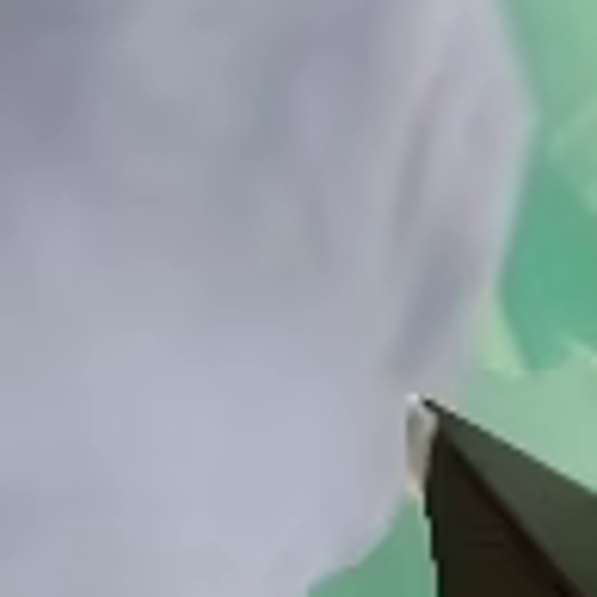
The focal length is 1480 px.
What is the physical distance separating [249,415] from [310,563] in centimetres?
5.1

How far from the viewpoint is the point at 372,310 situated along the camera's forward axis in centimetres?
39.9

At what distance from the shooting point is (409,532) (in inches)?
16.83

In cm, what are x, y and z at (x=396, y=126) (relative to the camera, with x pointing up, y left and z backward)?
(4.5, -2.5, -38.6)

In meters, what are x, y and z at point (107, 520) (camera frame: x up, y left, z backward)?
(-0.056, 0.048, -0.375)

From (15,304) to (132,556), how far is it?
0.077m

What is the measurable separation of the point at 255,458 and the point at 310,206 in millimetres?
68

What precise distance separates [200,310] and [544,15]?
0.121 meters

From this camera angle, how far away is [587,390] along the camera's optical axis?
1.467 ft

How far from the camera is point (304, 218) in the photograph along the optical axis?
380mm

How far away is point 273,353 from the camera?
0.387 m

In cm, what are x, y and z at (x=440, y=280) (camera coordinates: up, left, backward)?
(0.5, -3.8, -40.8)

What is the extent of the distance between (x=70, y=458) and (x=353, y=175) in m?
0.102

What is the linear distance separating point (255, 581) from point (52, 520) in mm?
66

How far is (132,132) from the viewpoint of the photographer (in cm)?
34.8

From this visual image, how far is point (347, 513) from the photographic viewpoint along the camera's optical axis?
0.415 metres

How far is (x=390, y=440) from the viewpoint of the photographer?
416 millimetres

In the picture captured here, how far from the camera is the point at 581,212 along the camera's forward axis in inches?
16.78
